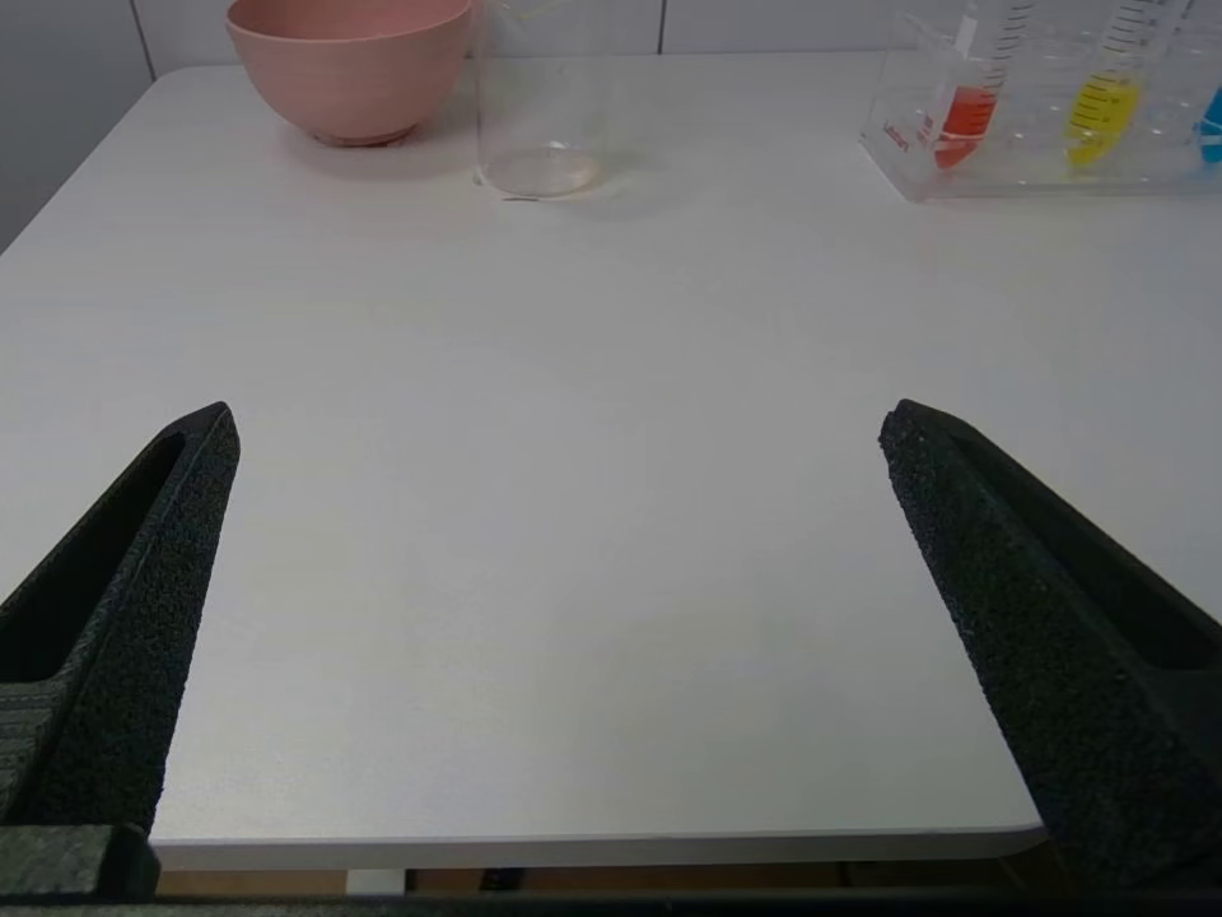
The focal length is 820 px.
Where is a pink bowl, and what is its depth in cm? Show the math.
Pixel: (353, 61)
Endpoints: (248, 73), (458, 73)
Span in pixels = 458 - 248 = 210 px
Real span ≈ 12.4 cm
Distance = focal length · real span / span in pixels = 820 · 12.4 / 210 = 48.4 cm
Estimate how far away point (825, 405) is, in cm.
32.8
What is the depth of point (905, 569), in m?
0.27
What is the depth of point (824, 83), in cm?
55.2
